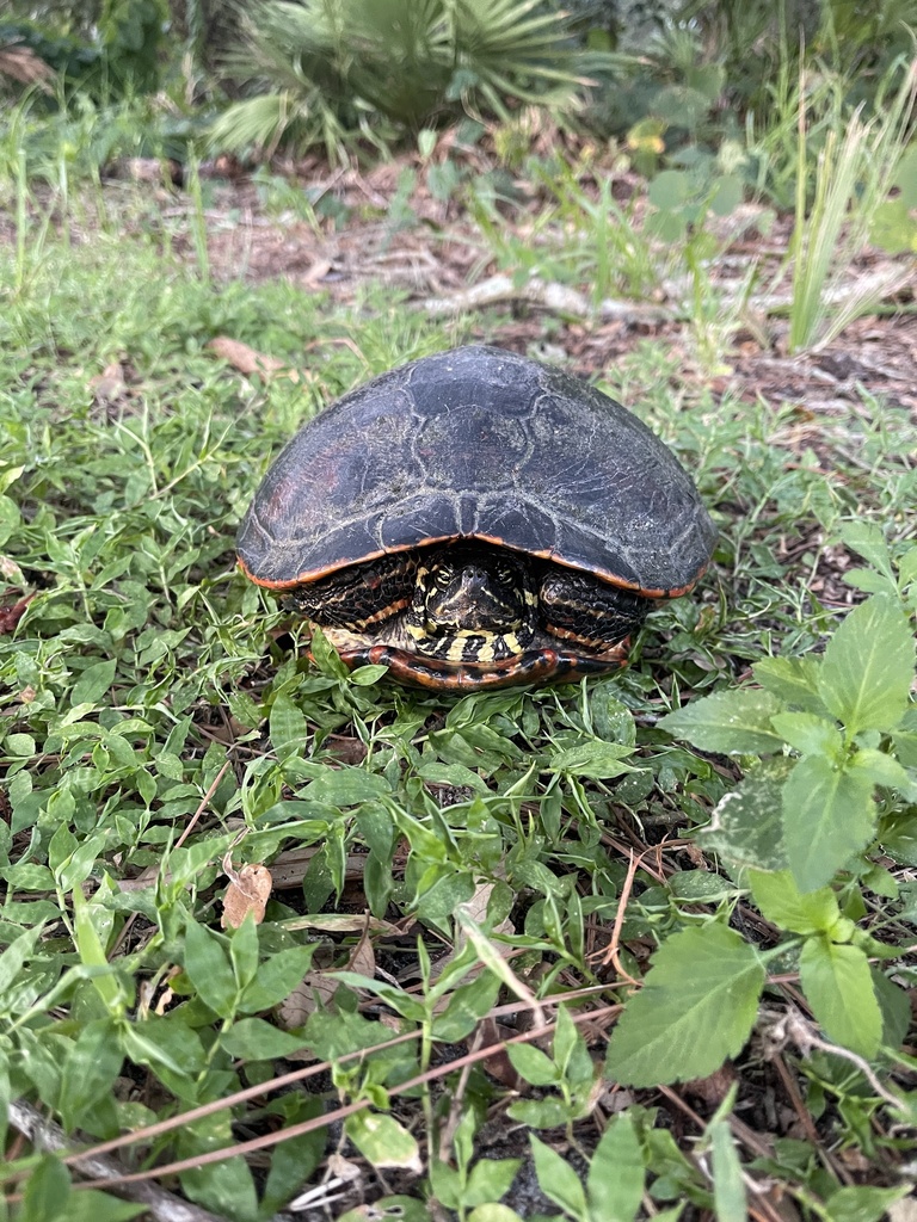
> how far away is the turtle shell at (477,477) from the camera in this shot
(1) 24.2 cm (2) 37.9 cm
2
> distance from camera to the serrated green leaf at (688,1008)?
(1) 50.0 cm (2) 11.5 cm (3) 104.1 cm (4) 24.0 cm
4
